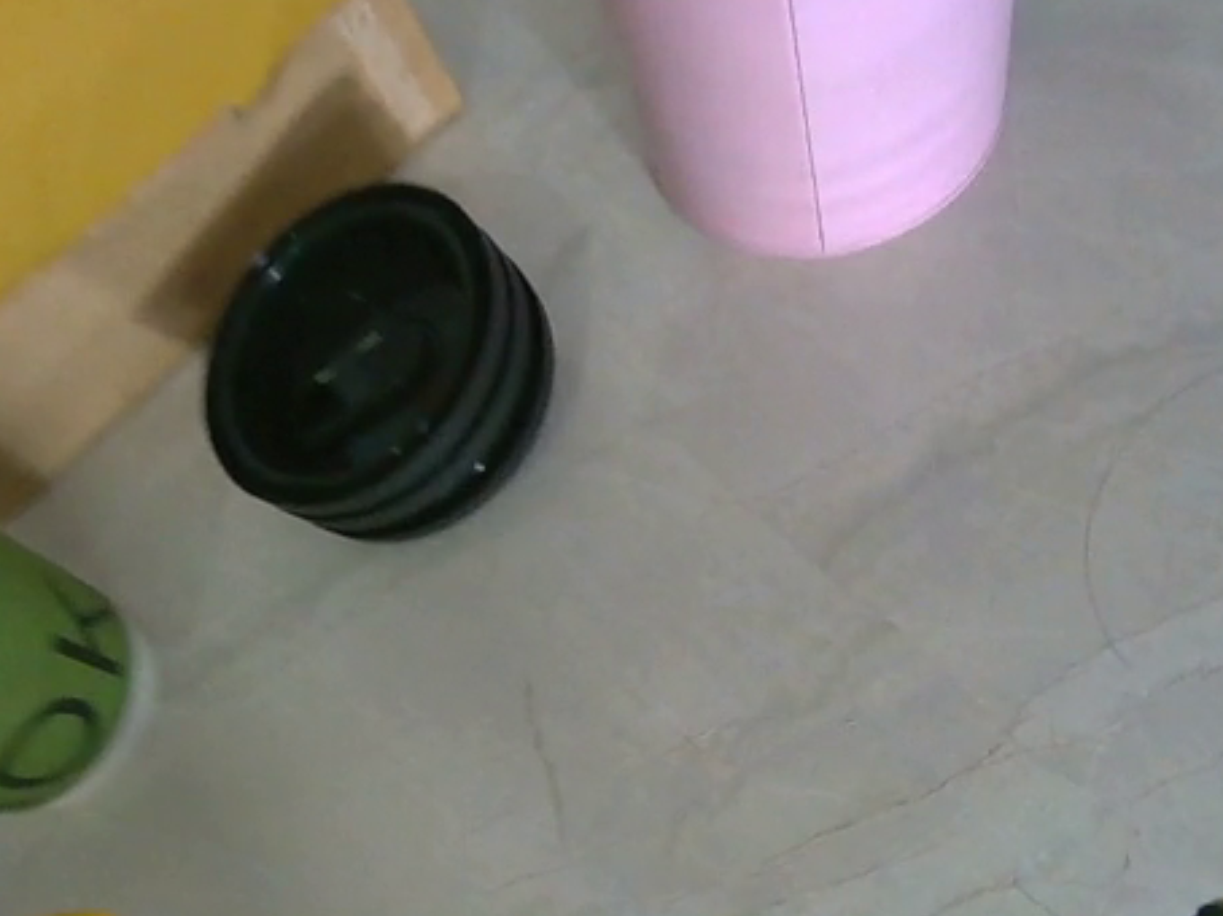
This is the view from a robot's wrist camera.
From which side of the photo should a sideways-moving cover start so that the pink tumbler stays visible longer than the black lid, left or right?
left
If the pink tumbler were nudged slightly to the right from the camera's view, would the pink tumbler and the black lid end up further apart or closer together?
further apart
